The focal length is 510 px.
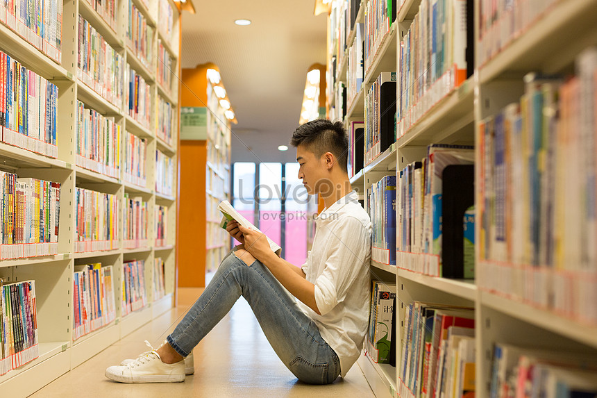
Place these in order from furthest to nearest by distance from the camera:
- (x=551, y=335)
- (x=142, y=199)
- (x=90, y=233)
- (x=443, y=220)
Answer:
(x=142, y=199)
(x=90, y=233)
(x=443, y=220)
(x=551, y=335)

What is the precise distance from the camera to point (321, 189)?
6.91 feet

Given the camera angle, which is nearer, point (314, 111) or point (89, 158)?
point (89, 158)

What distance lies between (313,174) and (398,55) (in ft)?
2.19

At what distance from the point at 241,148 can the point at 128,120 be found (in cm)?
828

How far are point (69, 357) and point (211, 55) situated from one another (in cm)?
440

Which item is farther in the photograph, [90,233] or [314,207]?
[314,207]

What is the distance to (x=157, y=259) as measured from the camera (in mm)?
3896

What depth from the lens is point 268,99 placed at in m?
7.70

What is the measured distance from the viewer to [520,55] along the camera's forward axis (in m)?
0.73

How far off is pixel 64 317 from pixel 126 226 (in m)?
0.96

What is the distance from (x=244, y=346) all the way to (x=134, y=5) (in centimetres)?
223

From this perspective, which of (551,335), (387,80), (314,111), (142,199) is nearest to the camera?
(551,335)

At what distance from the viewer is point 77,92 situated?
2.33 metres

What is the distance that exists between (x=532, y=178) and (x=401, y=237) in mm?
807

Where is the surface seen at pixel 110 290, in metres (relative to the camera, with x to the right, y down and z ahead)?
(-1.01, 0.49, 2.74)

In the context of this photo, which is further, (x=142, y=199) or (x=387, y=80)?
(x=142, y=199)

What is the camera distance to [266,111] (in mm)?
8352

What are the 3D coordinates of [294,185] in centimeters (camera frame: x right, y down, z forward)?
(-5, -16, 634)

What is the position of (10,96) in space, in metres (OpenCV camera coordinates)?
(-0.96, -0.34, 1.70)

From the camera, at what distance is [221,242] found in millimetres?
8383

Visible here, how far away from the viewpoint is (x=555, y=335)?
2.77 feet

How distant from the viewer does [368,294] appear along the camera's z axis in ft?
6.20
